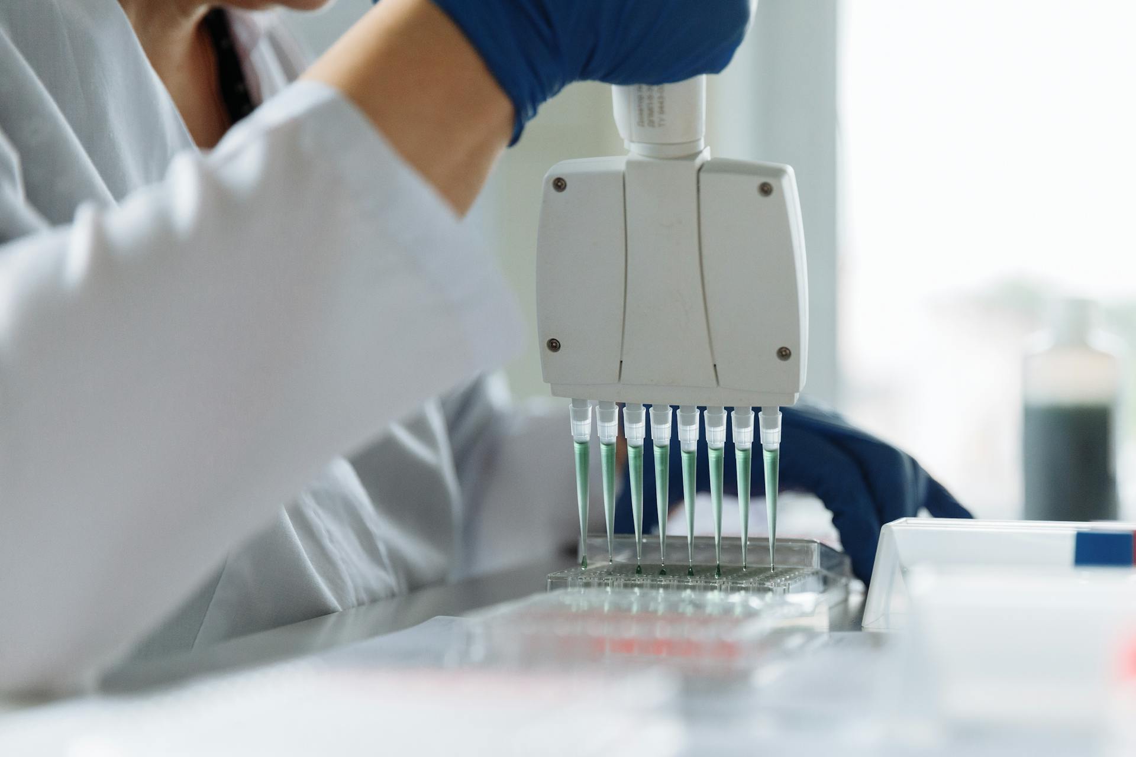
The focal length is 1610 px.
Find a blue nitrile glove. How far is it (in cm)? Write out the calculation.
Location: (822, 472)
Edge pixels: (644, 469), (968, 513)
Apparent size = sqrt((968 - 644)^2 + (513 - 469)^2) = 327 px
True size: about 12.1 cm
Distance from the camera = focal length * true size / apparent size = 1610 * 12.1 / 327 = 59.6 cm
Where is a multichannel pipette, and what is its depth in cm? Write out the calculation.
Location: (673, 292)
Edge pixels: (649, 87), (693, 568)
Apparent size = sqrt((693 - 649)^2 + (568 - 87)^2) = 483 px
True size: about 14.8 cm
Distance from the camera = focal length * true size / apparent size = 1610 * 14.8 / 483 = 49.3 cm
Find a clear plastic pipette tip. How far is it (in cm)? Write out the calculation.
Location: (690, 469)
Edge pixels: (687, 406), (690, 573)
Apparent size = sqrt((690 - 687)^2 + (573 - 406)^2) = 167 px
True size: about 5.6 cm
Distance from the camera = focal length * true size / apparent size = 1610 * 5.6 / 167 = 54.0 cm
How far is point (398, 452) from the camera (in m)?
0.689
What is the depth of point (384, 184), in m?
0.429
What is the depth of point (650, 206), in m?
0.490
